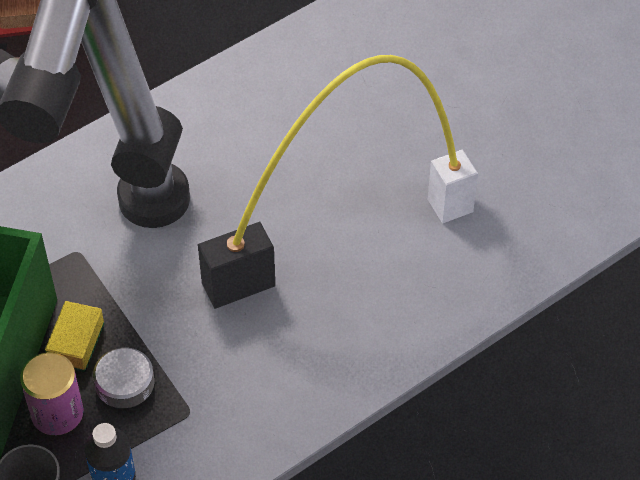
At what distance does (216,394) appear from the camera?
2349mm

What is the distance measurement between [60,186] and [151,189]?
0.583 ft

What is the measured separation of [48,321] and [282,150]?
45.1 cm

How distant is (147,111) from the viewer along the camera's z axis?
2.351 meters

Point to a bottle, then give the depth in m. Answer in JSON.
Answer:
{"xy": [109, 454], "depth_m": 2.177}

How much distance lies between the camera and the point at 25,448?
86.76 inches

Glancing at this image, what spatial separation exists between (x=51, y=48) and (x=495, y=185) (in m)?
0.787

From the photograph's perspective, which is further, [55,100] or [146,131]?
[146,131]

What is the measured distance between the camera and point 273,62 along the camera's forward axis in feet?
8.906

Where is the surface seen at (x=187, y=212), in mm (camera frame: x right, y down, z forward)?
(-205, -43, 2536)

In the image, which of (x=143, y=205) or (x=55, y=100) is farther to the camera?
(x=143, y=205)

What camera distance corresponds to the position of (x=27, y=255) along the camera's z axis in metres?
2.280

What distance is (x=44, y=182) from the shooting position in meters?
2.570

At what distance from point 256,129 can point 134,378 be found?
1.678ft

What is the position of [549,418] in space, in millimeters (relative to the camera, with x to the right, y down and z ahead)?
(442, 343, 3157)

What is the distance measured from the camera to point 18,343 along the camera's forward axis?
2281 mm

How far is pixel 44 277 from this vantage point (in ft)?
7.720
